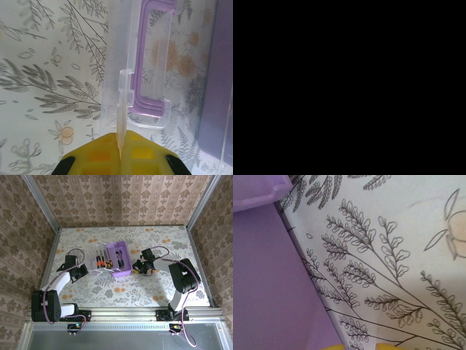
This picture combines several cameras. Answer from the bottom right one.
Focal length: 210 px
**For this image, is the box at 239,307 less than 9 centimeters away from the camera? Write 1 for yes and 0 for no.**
1

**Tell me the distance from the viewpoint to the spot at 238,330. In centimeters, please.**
about 6.8 centimeters

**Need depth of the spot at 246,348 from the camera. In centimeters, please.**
about 6.8 centimeters

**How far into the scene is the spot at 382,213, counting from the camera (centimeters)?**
about 7.3 centimeters

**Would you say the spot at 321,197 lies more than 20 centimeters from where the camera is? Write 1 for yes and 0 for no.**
0

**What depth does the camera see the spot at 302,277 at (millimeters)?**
about 98 millimeters

